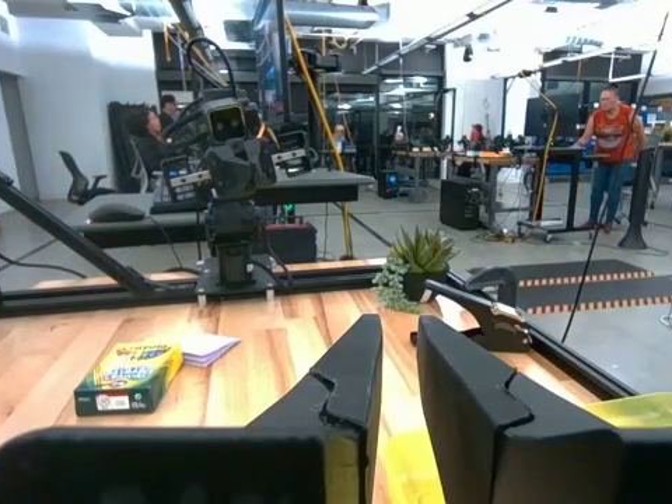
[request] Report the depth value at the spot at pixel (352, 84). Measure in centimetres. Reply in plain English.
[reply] Relative to the camera, the spot at pixel (352, 84) sits at a depth of 513.1cm.
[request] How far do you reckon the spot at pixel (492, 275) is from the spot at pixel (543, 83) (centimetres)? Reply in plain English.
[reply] Straight-line distance, the spot at pixel (492, 275) to the spot at pixel (543, 83): 511.2cm.
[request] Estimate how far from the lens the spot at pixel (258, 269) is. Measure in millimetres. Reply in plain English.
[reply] The estimated depth of the spot at pixel (258, 269) from the camera is 794mm.
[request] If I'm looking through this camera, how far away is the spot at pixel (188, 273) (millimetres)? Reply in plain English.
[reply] The range from the camera to the spot at pixel (188, 273) is 880mm.
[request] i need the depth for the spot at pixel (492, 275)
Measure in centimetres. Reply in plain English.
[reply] In this image, the depth of the spot at pixel (492, 275) is roughly 72.2cm.
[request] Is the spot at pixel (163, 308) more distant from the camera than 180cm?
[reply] nope
